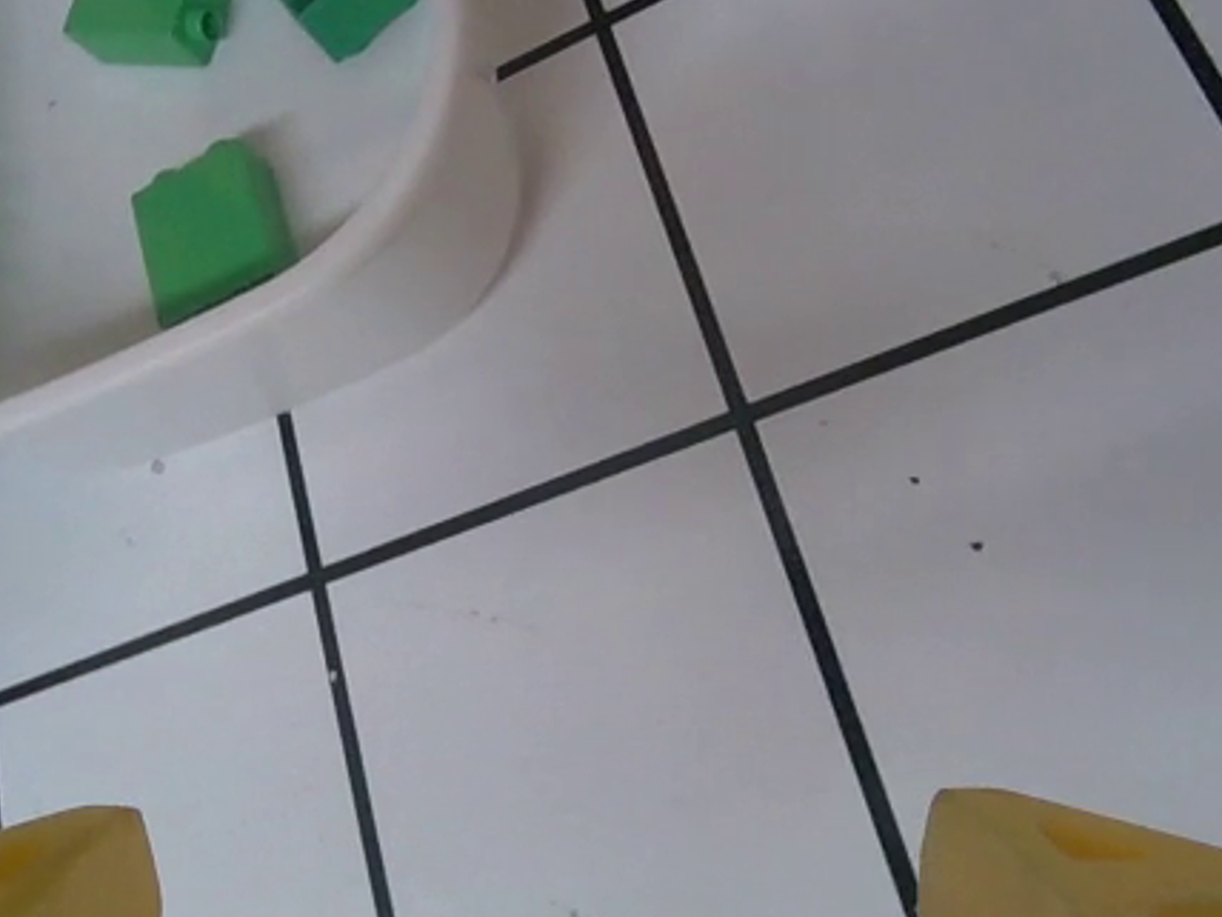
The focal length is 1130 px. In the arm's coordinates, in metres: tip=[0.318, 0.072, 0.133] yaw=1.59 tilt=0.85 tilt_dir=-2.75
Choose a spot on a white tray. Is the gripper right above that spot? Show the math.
White tray: pixel (452, 232)
Where the gripper would land: (801, 828)
Gap right in the image ≈ -0.047 m
Gap up in the image ≈ 0.109 m
Image right, in the arm's axes = (cos(yaw), sin(yaw)) = (cos(1.59), sin(1.59)) = (-0.019, 1.000)
Image up, in the arm's axes = (-sin(yaw), cos(yaw)) = (-1.000, -0.019)
Move = gap right · image right + gap up · image up = -0.047 · (-0.019, 1.000) + 0.109 · (-1.000, -0.019) = (-0.108, -0.049) m
New position = tip + move = (0.318, 0.072) + (-0.108, -0.049) = (0.210, 0.023) m
Distance to move = √((-0.108)² + (-0.049)²) = 0.119 m
Lined up (within 0.02 m)? 0.119 ≥ 0.02, so no
